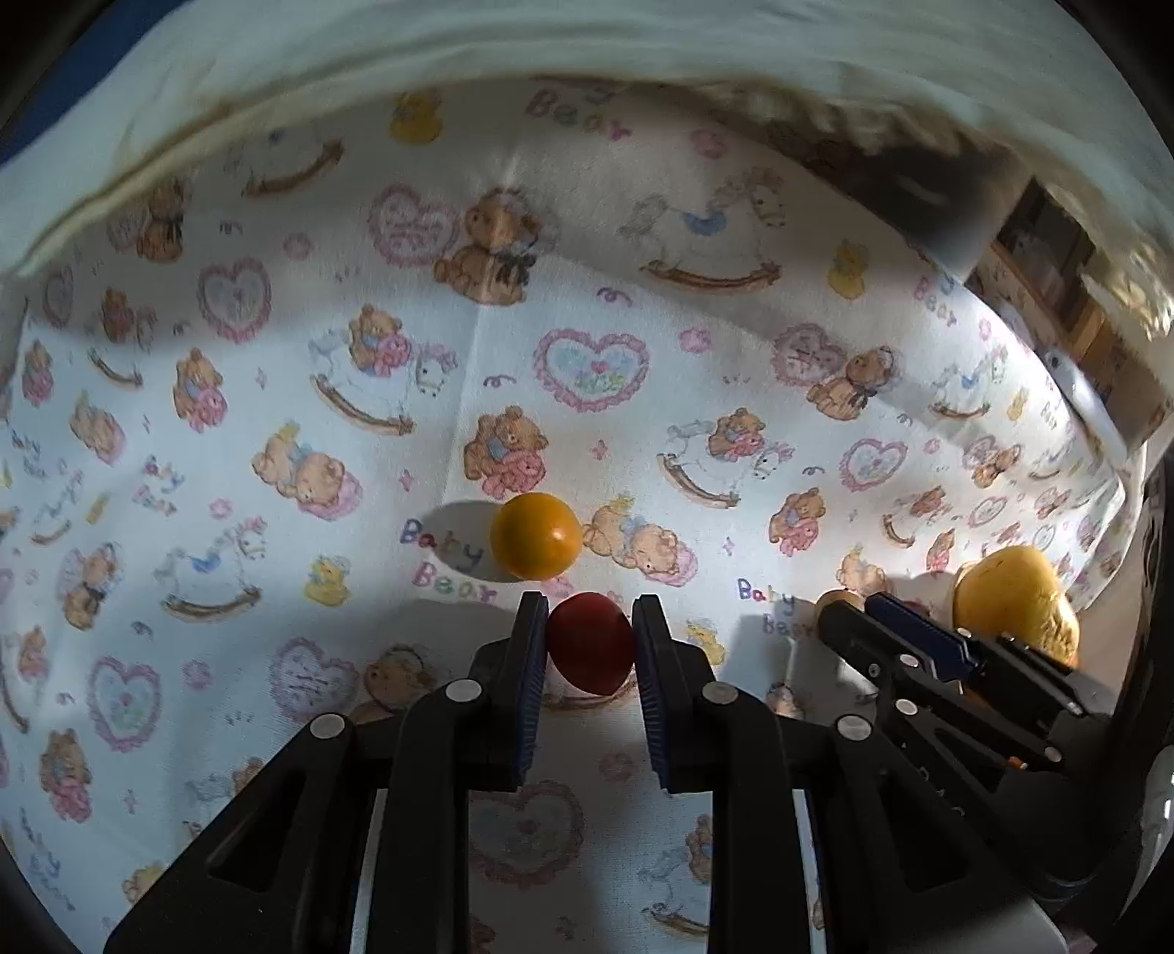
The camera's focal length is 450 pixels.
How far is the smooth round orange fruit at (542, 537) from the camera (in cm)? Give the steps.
True span ≈ 3.0 cm
Endpoints: (490, 537), (582, 537)
Apparent span = 582 - 490 = 92 px
Depth = focal length × true span / apparent span = 450 × 3.0 / 92 = 14.7 cm
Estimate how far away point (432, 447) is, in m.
0.16
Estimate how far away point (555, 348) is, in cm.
13.7
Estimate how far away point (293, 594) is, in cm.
12.1
